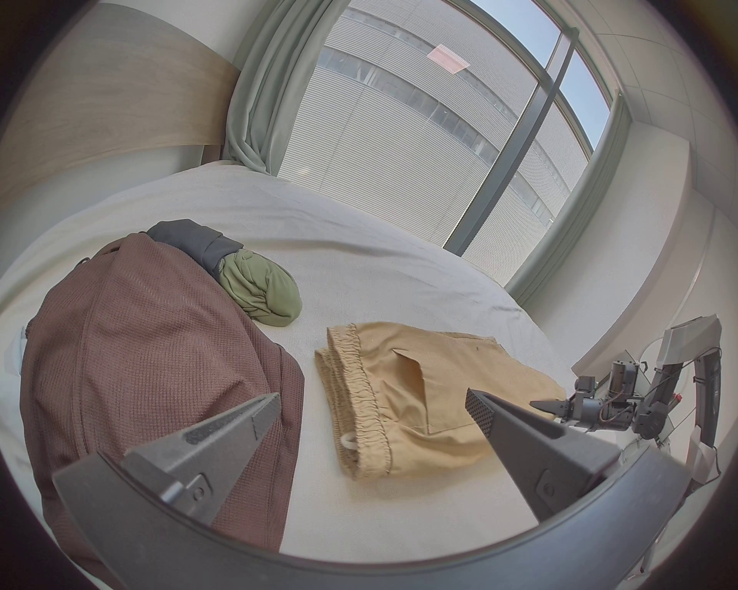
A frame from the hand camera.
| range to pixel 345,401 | 6.6 in |
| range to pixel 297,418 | 6.5 in |
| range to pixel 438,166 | 43.0 in |
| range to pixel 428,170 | 43.3 in |
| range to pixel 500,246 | 55.8 in |
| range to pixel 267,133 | 28.6 in |
